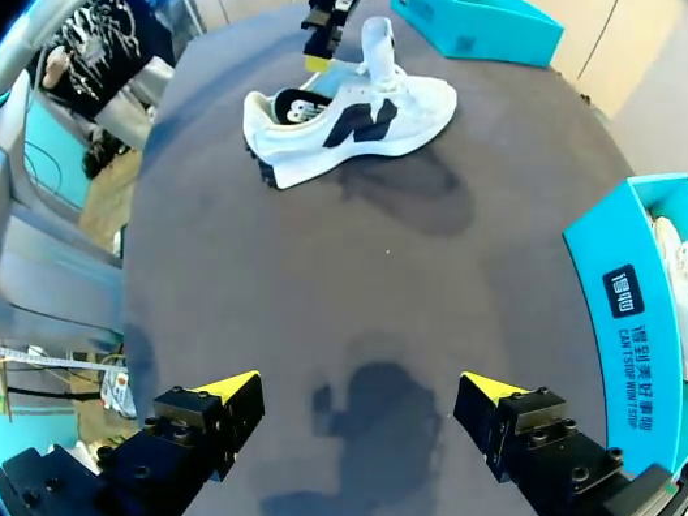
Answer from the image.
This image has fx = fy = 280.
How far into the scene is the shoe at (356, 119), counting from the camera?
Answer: roughly 282mm
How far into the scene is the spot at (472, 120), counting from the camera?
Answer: roughly 357mm
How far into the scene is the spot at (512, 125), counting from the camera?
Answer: roughly 350mm
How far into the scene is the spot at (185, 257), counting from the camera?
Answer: roughly 331mm
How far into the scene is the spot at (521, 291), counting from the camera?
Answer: roughly 269mm
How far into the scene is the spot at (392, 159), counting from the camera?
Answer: roughly 342mm
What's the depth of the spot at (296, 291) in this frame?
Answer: roughly 298mm
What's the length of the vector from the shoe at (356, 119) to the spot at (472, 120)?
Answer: roughly 208mm
